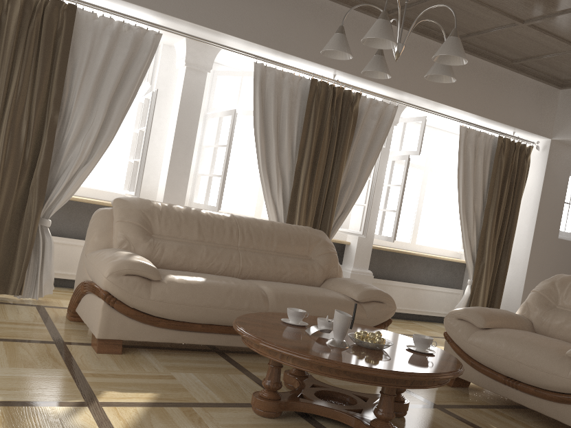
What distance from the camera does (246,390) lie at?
3224mm

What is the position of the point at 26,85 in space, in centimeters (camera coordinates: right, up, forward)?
(-184, 91, 433)

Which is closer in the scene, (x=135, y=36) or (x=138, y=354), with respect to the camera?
(x=138, y=354)

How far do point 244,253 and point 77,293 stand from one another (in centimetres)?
118

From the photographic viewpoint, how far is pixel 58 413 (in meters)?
2.45

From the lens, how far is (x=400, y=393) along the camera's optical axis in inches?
128

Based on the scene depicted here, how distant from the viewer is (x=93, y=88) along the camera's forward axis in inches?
181

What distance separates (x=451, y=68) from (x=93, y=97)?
2721 millimetres

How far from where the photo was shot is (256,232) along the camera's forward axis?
4544mm

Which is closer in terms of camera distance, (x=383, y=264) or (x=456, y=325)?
(x=456, y=325)

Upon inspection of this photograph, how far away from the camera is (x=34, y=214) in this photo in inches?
173

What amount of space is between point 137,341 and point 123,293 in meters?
0.56

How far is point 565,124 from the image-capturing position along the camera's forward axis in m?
6.67

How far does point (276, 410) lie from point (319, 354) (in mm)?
442

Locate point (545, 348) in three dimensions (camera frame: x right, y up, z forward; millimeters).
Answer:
(1532, -795, 3595)

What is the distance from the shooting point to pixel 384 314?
4326 millimetres

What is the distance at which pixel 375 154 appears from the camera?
5874 mm

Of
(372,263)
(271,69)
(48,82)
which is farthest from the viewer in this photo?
(372,263)

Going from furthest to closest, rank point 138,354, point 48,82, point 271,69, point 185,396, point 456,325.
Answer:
point 271,69 → point 48,82 → point 456,325 → point 138,354 → point 185,396

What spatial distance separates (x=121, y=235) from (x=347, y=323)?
181 cm

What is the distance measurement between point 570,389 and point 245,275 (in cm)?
219

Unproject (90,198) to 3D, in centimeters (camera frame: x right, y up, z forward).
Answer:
(-173, 13, 538)

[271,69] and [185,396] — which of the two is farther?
[271,69]
